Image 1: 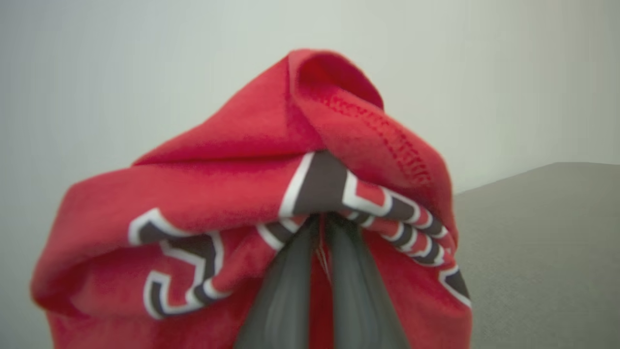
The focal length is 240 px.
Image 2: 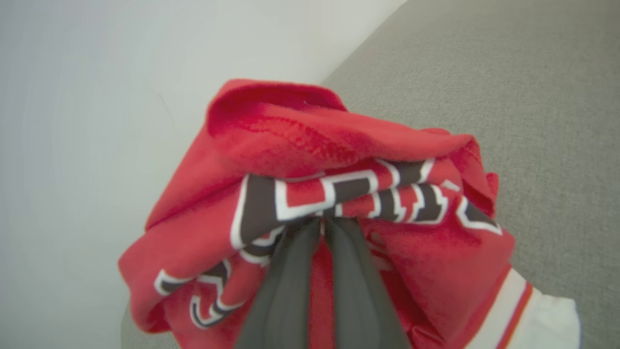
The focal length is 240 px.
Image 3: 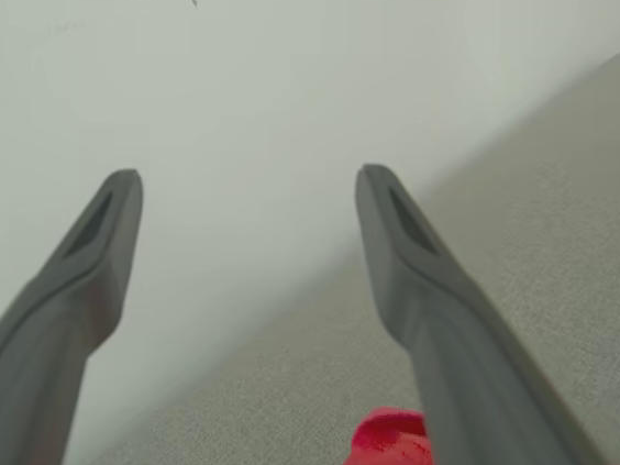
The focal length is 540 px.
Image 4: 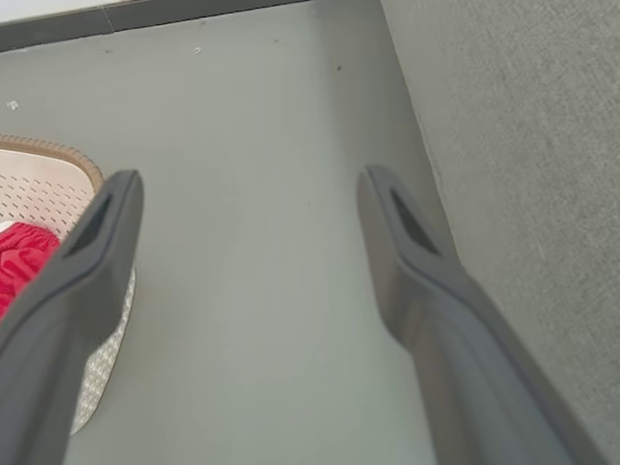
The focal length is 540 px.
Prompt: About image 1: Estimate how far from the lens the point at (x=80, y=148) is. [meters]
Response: ~0.526 meters.

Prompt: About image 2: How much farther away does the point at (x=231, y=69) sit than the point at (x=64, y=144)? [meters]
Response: ~0.117 meters.

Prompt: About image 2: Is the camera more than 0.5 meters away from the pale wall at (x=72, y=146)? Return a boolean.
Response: False

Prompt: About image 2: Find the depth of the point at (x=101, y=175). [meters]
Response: ~0.308 meters.

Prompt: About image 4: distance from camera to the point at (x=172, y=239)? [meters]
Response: ~0.543 meters.

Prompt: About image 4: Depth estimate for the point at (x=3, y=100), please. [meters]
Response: ~0.646 meters.

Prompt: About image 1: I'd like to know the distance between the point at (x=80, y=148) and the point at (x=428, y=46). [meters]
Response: ~0.856 meters.

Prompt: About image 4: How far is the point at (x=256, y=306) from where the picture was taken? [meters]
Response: ~0.508 meters.

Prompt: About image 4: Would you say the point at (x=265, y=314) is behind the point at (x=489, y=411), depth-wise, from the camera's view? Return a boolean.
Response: True

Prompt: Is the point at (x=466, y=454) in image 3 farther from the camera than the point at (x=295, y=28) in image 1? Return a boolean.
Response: False

